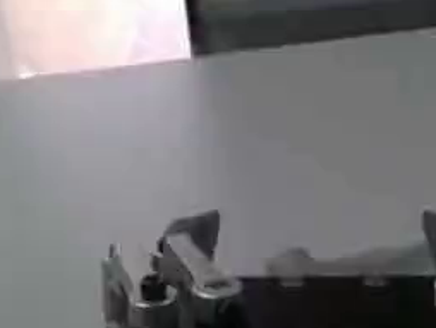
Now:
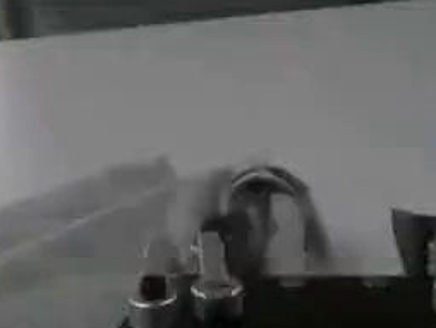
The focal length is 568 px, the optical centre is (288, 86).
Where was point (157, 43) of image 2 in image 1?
[376, 50]
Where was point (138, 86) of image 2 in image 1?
[375, 85]
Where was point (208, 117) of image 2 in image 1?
out of view
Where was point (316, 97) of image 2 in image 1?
out of view
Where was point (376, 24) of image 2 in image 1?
out of view
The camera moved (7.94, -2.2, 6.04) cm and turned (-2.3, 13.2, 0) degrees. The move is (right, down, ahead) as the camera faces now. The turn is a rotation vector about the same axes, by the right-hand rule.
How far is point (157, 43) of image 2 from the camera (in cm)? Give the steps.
Same point in image 1: (376, 50)
Lens distortion: small
Without the rotation = (376, 50) rotated by (2.3, -13.2, 0) degrees = (244, 27)
Shift in x = 244 - 157 = 87 px
Pixels from centre = 244 - 288 = -44 px
Depth = (focal length · move right - pixels from centre · move ahead) / shift = (568 · 7.94 - (-44) · 6.04) / 87 = (4509.92 - (-265.76)) / 87 = 4775.68 / 87 = 54.9 cm
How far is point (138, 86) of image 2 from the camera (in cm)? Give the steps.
Same point in image 1: (375, 85)
Lens distortion: small
Without the rotation = (375, 85) rotated by (2.3, -13.2, 0) degrees = (243, 62)
Shift in x = 243 - 138 = 105 px
Pixels from centre = 243 - 288 = -45 px
Depth = (focal length · move right - pixels from centre · move ahead) / shift = (568 · 7.94 - (-45) · 6.04) / 105 = (4509.92 - (-271.8)) / 105 = 4781.72 / 105 = 45.5 cm
